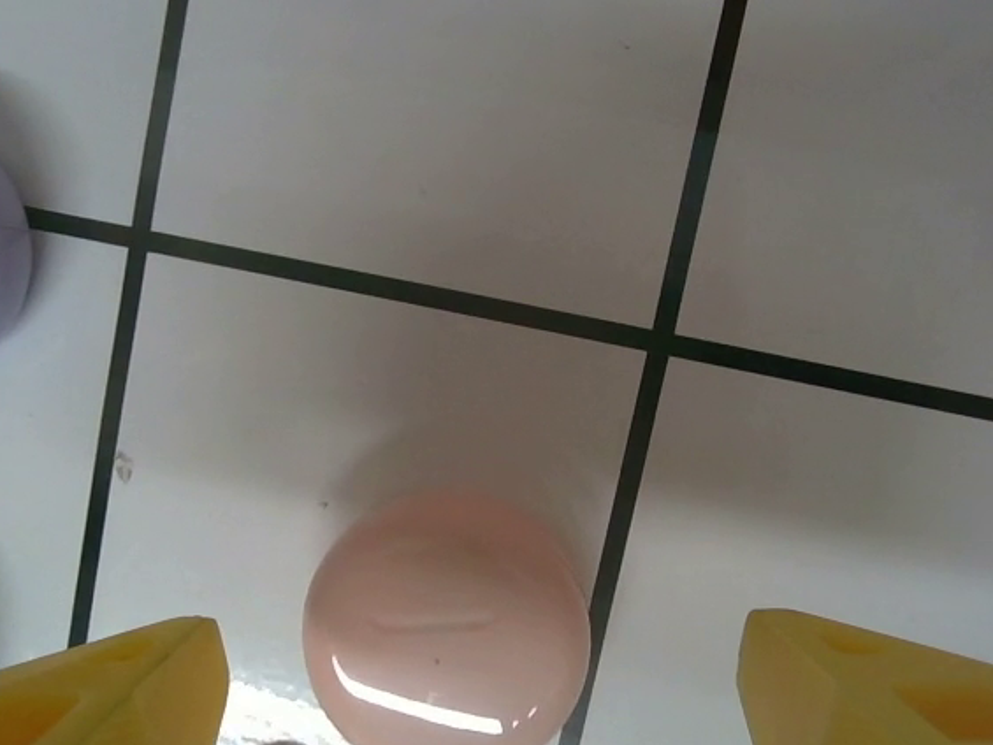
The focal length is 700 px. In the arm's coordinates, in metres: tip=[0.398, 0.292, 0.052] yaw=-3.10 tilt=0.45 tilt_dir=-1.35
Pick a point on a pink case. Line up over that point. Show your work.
Pink case: pixel (445, 636)
Going straight down, the gripper lands at: (489, 606)
Offset right in the image ~ -0.007 m
Offset up in the image ~ -0.005 m
Image right, in the arm's axes = (cos(yaw), sin(yaw)) = (cos(-3.10), sin(-3.10)) = (-0.999, -0.042)
Image up, in the arm's axes = (-sin(yaw), cos(yaw)) = (0.042, -0.999)
Move = offset right * image right + offset up * image up = -0.007 * (-0.999, -0.042) + (-0.005) * (0.042, -0.999) = (0.007, 0.005) m
New position = tip + move = (0.398, 0.292) + (0.007, 0.005) = (0.405, 0.297) m
Length of the move = sqrt(0.007**2 + 0.005**2) = 0.009 m
Lined up already (within 0.02 m)? 0.009 < 0.02, so yes
